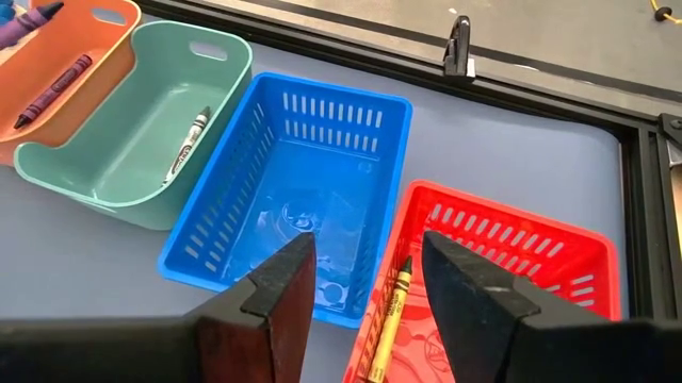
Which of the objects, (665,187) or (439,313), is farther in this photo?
(665,187)

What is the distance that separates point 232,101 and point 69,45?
0.670 feet

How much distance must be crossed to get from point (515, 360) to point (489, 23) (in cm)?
204.8

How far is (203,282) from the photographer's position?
0.17m

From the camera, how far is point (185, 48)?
280 mm

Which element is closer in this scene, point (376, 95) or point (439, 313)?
point (439, 313)

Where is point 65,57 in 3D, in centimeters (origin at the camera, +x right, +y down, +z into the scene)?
(-25.2, -12.2, 31.5)

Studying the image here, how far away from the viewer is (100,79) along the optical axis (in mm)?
239

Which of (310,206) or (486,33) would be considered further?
(486,33)

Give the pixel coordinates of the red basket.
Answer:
(512, 265)

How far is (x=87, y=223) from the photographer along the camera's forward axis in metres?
0.25

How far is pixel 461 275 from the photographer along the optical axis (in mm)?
80

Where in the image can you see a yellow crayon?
(389,318)

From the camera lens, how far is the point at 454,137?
0.955 ft

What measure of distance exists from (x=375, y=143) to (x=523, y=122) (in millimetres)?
138

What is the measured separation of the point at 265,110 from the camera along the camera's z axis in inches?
10.06

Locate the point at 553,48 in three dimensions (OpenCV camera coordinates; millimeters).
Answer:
(1037, -693, 1673)

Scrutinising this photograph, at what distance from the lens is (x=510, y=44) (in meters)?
1.69

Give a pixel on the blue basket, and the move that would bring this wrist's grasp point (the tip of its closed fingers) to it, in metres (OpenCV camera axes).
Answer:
[309,182], offset (-0.034, -0.025, 0.156)

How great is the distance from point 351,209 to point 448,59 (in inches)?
6.53
